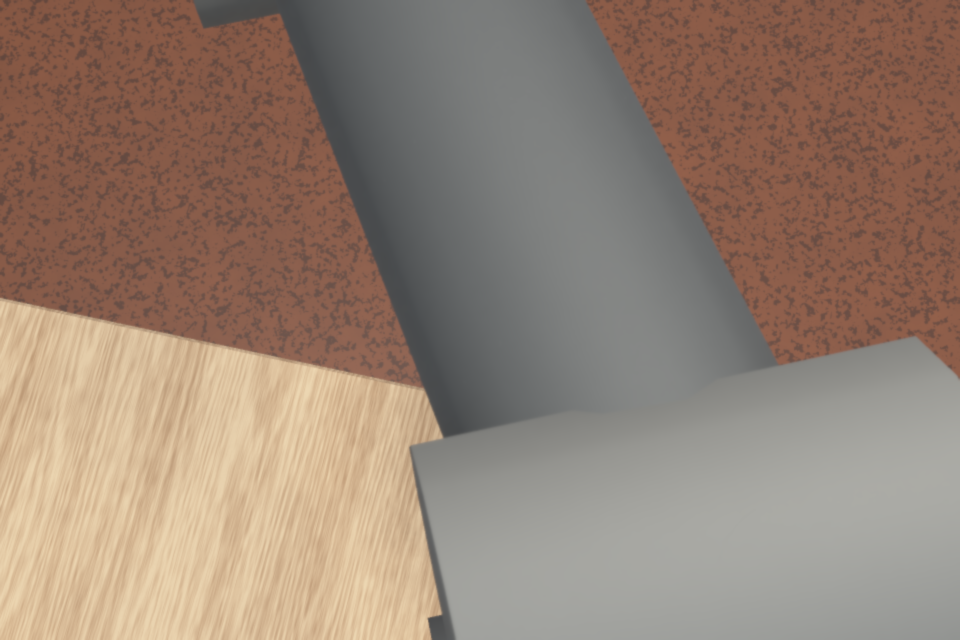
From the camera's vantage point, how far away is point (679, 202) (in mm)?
362

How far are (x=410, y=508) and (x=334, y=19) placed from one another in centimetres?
49.2

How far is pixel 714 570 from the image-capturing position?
29.1 cm

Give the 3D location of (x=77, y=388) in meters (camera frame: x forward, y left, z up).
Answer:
(0.881, 0.198, -0.034)

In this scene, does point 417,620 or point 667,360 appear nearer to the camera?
point 667,360

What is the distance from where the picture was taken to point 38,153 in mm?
1675

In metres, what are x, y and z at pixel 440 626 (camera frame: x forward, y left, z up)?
(0.708, 0.016, -0.121)

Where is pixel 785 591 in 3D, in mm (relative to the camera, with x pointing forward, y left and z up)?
(290, -50, -44)

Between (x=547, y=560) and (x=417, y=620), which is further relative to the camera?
(x=417, y=620)

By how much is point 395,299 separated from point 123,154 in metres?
1.346

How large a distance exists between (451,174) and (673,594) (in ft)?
0.353

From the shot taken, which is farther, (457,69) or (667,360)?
(457,69)

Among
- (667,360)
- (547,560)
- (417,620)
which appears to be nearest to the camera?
(547,560)

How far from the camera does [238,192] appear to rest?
5.458 ft

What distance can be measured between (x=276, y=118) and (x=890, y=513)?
1.434 m

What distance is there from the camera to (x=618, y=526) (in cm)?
29.5

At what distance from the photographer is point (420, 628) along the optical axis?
845 mm

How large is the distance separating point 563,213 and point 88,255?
1.351 metres

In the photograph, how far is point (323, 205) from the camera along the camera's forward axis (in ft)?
5.445

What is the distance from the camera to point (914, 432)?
30.3 cm

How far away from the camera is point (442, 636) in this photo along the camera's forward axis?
0.701m

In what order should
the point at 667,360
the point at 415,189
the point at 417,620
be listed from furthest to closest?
the point at 417,620
the point at 415,189
the point at 667,360

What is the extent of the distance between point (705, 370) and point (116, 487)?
1.922 ft
